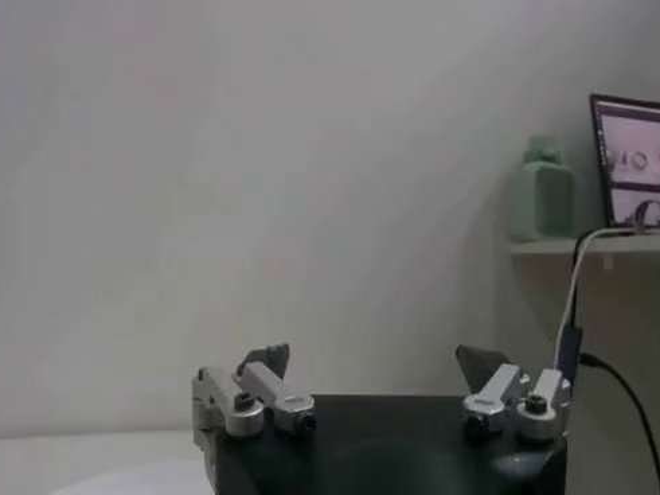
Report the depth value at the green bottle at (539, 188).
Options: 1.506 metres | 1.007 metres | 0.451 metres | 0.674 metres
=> 0.674 metres
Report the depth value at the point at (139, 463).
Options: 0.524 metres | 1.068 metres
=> 0.524 metres
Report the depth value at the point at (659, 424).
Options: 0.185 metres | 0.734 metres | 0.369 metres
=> 0.734 metres
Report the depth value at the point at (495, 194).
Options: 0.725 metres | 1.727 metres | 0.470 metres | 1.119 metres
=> 0.725 metres
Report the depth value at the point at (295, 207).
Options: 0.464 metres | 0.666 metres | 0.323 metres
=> 0.666 metres
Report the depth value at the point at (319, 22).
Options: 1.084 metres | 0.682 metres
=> 0.682 metres
